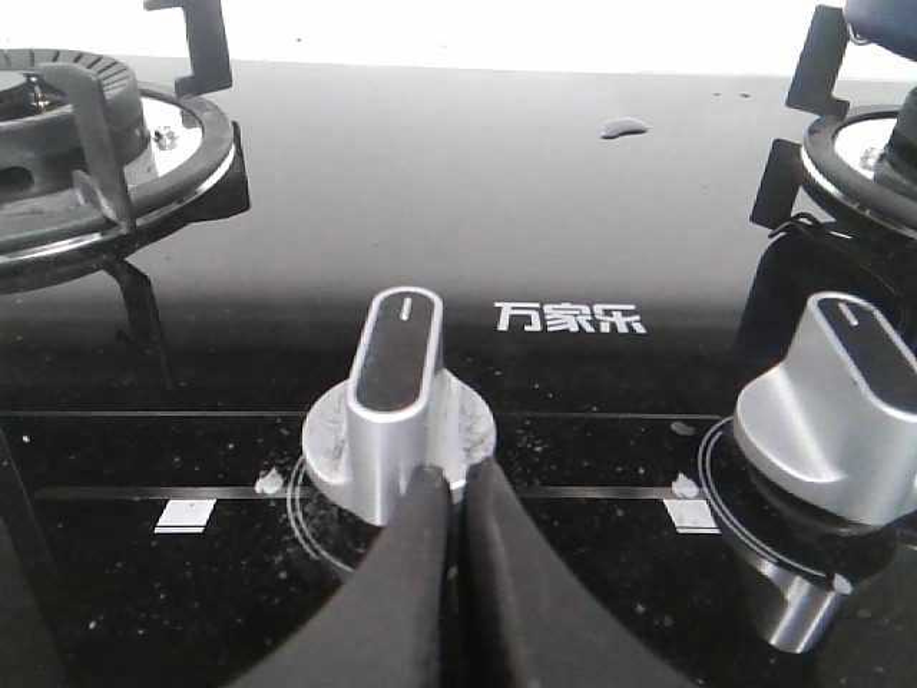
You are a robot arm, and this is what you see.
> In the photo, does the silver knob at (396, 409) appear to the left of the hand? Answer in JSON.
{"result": true}
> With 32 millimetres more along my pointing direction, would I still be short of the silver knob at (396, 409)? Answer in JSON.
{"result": false}
